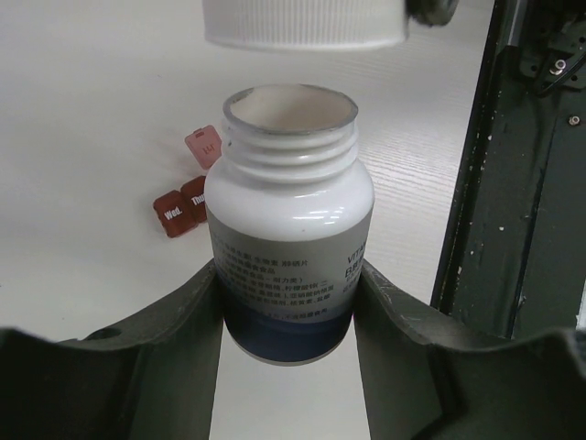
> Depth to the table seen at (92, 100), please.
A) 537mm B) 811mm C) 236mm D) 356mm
D
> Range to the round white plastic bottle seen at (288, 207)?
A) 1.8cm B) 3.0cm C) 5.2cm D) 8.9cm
D
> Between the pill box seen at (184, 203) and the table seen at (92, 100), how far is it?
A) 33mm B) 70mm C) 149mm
C
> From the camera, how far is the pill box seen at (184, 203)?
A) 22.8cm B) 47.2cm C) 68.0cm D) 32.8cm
D
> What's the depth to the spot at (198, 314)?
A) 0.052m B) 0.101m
B
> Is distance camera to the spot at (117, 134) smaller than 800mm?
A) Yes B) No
A
